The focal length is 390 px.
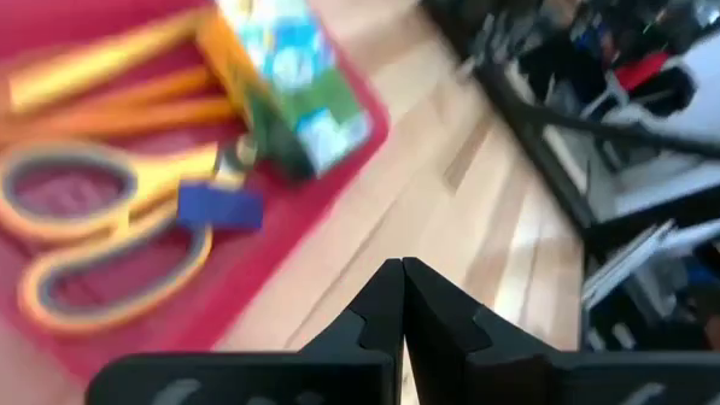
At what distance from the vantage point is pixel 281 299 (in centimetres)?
20.3

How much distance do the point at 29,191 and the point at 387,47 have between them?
1.061 ft

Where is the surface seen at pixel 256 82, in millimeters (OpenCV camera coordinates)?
(-54, -62, 203)

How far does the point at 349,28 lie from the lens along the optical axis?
0.35 m

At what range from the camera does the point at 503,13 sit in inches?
18.64

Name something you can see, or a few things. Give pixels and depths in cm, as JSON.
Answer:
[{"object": "green-and-white packet", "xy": [294, 76], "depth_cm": 21.6}, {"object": "yellow pen", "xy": [88, 65], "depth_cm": 17.2}]

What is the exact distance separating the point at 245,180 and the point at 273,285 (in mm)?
58

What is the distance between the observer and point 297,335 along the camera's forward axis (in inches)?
7.94

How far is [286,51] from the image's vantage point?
21.6cm

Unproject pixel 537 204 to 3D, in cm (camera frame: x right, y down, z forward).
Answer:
(22.9, 0.2, 50.2)

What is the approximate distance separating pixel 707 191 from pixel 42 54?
0.64 m

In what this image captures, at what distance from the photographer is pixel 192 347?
0.17 metres

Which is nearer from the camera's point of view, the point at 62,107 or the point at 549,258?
the point at 62,107

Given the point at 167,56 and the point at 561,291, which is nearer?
the point at 167,56

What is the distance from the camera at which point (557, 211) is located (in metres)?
0.55

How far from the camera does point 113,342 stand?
0.469 feet

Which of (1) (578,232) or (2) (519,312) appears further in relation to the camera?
(1) (578,232)

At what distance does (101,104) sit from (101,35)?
4.1 cm
